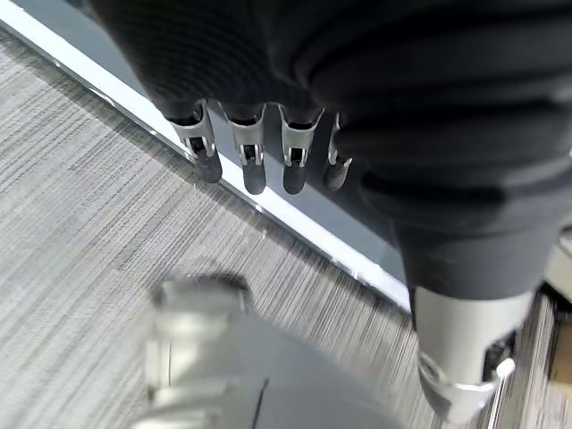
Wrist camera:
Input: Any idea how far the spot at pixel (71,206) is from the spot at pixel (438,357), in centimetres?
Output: 58.2 centimetres
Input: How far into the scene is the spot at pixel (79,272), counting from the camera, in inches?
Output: 18.3 inches
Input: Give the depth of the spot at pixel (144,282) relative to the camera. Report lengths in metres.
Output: 0.494 metres
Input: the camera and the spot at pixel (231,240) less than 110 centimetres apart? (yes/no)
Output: yes
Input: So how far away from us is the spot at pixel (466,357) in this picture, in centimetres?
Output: 7.5 centimetres
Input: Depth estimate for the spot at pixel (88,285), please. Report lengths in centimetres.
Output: 46.5 centimetres
